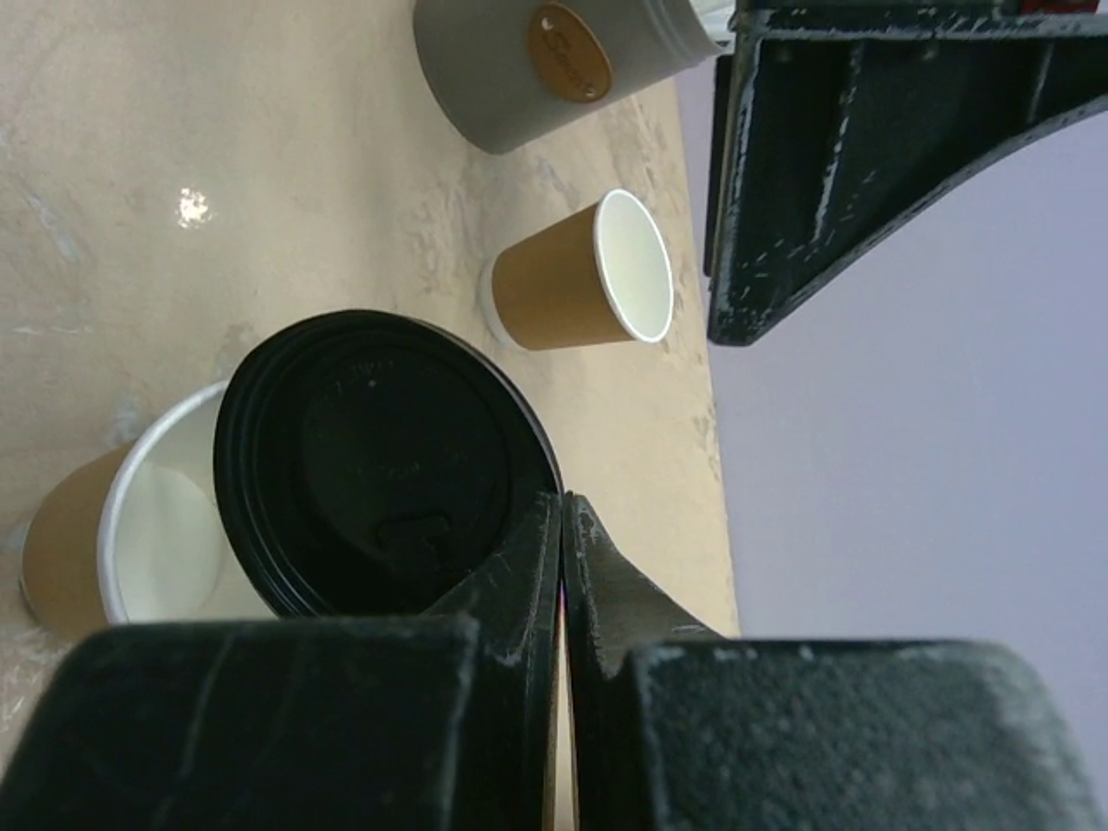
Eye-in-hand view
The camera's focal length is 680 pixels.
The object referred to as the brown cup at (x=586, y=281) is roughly 11.4 cm long.
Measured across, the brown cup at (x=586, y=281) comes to 7.1 cm.
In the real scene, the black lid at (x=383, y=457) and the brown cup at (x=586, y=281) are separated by 21.4 cm, point to point.
